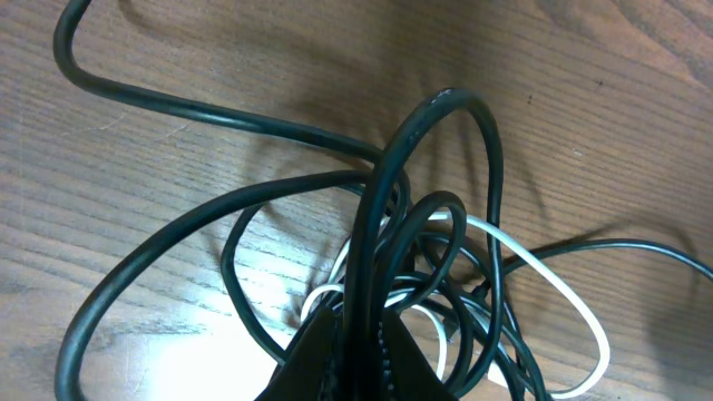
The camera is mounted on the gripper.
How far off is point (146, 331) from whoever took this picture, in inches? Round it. 7 inches
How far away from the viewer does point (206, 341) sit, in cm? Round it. 17 centimetres
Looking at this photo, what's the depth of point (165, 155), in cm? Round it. 15 centimetres
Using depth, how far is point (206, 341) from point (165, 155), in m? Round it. 0.09 metres
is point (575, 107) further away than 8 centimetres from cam Yep
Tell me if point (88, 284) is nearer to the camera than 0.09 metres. Nope
